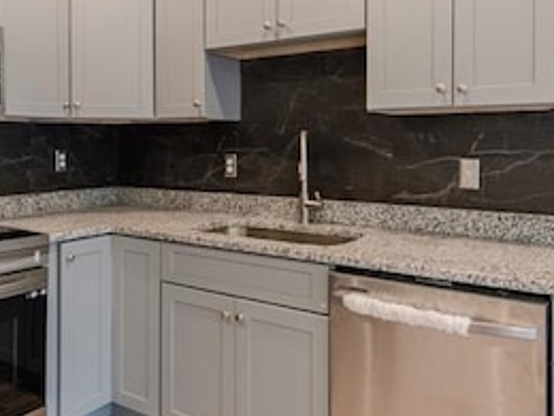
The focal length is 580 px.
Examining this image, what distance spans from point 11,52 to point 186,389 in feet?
5.54

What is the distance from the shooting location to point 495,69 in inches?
83.9

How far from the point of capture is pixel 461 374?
6.26ft

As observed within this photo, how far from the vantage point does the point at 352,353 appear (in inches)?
82.4

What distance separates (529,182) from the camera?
94.2 inches

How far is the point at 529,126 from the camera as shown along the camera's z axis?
7.81 ft

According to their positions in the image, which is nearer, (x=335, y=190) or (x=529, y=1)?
(x=529, y=1)

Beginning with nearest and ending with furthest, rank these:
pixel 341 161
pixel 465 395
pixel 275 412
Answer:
pixel 465 395 < pixel 275 412 < pixel 341 161

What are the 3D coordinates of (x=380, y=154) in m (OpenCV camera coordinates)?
(0.45, -0.25, 2.70)

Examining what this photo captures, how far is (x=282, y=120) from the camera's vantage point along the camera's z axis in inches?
116

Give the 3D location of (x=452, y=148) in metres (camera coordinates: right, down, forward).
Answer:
(0.72, -0.26, 2.54)

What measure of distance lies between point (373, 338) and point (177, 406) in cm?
101

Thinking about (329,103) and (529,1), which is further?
(329,103)

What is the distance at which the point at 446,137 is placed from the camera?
100 inches

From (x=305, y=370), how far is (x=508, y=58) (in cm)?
132

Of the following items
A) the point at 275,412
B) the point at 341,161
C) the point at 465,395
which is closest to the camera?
the point at 465,395

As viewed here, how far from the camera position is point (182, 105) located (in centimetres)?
288

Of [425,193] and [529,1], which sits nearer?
[529,1]

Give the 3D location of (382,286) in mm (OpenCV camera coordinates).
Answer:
(333, 248, 2008)

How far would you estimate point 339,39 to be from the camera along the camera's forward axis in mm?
2567

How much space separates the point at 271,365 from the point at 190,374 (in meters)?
0.42

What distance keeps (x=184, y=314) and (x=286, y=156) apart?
3.15 ft

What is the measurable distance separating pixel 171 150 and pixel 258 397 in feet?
5.13
